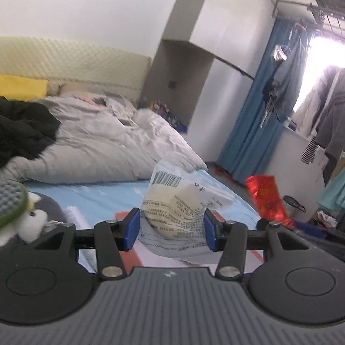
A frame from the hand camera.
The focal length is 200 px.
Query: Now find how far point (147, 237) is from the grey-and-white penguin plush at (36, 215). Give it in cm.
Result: My estimate is 39.0 centimeters.
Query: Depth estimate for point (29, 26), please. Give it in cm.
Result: That's 103.6 centimeters.
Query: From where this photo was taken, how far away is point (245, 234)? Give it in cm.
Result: It's about 9.0 centimeters away.
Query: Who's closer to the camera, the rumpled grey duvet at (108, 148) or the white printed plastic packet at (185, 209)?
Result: The white printed plastic packet, it seems.
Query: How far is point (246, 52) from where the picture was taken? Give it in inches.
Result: Close to 71.0 inches.
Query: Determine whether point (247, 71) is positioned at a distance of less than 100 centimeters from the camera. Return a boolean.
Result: false
